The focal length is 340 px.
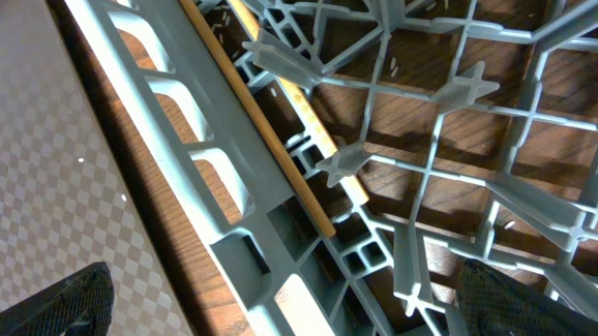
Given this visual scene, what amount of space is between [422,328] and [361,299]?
4.4cm

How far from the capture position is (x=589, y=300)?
14.4 centimetres

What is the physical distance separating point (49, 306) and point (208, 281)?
0.199 meters

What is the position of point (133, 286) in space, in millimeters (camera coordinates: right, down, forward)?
(-137, 99, 273)

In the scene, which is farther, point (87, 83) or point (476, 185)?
point (87, 83)

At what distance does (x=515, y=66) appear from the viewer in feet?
0.595

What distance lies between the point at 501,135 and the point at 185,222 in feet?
0.715

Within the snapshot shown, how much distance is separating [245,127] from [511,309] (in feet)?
0.505

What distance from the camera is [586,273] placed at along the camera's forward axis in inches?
7.27

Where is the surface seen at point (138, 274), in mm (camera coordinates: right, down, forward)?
(-132, 87, 270)

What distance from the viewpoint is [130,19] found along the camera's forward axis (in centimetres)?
16.1

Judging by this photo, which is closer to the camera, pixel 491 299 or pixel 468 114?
pixel 491 299

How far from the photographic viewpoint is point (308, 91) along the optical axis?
19.8 centimetres

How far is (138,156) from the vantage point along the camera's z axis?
26.0 cm

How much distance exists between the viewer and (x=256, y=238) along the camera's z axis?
14.8 cm

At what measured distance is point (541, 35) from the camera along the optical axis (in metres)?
0.158

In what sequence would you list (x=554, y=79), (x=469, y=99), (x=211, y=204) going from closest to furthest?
(x=469, y=99), (x=211, y=204), (x=554, y=79)

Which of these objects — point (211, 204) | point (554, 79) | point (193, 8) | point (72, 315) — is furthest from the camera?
point (193, 8)

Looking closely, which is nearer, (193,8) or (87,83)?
(193,8)

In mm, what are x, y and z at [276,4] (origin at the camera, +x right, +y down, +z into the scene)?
(-13, -96, 196)

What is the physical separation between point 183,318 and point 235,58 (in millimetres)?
200

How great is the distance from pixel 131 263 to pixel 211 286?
0.073 m

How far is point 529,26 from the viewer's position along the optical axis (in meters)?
0.178
